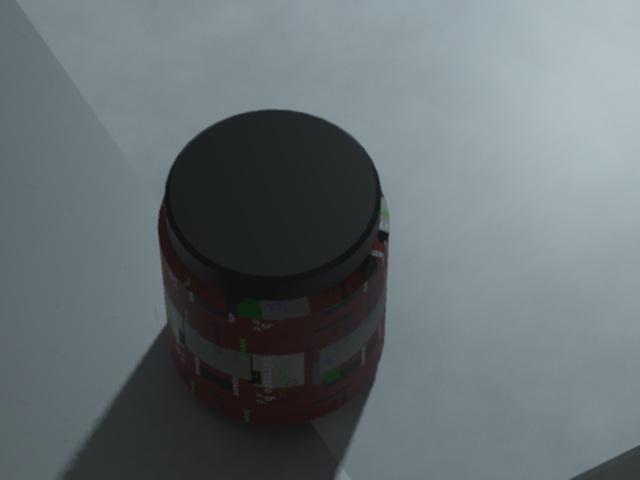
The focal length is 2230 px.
Does the jar located at x=274, y=266 surpass 40 millimetres in width? Write 1 for yes and 0 for no. Answer: 1
So how long's the jar located at x=274, y=266? No need to be exact. Answer: 125 millimetres
Find the depth of the jar located at x=274, y=266. No need to be exact. Answer: 801 millimetres
